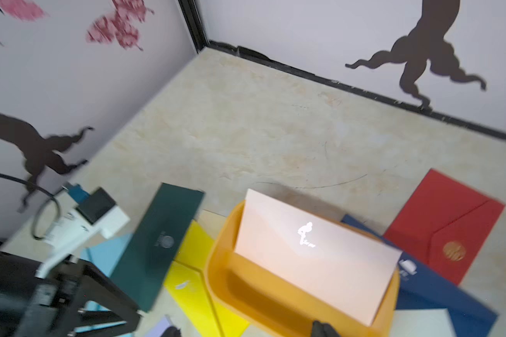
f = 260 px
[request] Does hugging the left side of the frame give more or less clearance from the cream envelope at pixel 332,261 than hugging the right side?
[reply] more
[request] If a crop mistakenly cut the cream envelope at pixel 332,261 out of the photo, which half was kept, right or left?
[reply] left
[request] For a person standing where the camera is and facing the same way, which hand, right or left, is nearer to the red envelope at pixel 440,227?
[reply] right
